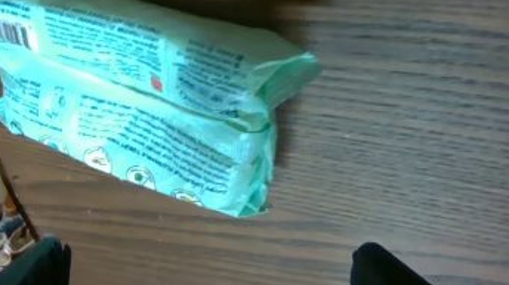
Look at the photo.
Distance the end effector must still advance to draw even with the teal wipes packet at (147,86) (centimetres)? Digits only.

7.2

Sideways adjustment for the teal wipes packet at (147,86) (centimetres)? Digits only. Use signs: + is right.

-2.5

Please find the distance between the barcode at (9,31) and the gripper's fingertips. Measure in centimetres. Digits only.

11.4

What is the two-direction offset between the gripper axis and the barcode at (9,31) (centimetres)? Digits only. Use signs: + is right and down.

[-7.4, -2.1]

